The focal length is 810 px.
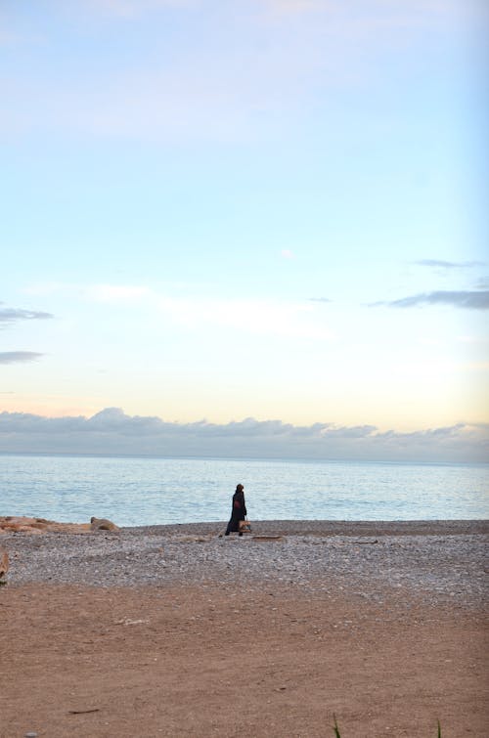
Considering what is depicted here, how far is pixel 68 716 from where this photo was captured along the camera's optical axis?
8156 mm

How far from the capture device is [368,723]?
7.79 metres

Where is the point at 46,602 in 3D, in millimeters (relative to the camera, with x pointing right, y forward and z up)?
(-3403, 13922, -4017)

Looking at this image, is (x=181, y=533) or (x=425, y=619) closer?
(x=425, y=619)

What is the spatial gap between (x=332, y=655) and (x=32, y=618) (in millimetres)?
5125

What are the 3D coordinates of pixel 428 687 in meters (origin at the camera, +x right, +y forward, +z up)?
(2.01, 8.83, -3.47)

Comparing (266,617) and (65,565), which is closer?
(266,617)

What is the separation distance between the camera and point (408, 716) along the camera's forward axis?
7961 mm

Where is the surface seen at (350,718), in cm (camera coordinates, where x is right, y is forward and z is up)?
(104, 791, -342)

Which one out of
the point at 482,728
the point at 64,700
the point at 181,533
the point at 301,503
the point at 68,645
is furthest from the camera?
the point at 301,503

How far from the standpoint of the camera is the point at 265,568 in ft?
54.4

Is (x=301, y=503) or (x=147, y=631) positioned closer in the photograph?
(x=147, y=631)

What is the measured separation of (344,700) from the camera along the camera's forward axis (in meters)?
8.46

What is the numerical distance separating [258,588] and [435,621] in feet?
11.6

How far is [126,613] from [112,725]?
5092 mm

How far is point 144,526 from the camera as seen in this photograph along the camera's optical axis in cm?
3862

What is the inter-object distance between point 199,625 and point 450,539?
1264 cm

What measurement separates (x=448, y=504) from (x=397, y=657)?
66724 millimetres

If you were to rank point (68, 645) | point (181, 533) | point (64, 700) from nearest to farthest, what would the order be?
point (64, 700), point (68, 645), point (181, 533)

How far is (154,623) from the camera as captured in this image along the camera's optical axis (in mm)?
12328

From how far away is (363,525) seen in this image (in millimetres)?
36906

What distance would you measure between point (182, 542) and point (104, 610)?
7.68 meters

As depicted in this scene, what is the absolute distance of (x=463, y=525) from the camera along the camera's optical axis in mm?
38250
